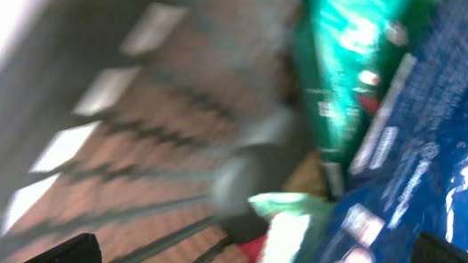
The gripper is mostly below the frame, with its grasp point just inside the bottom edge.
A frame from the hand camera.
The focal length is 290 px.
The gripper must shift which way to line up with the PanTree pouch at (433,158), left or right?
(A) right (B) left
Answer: (A) right
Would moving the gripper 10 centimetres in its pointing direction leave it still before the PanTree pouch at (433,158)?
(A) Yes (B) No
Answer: (B) No
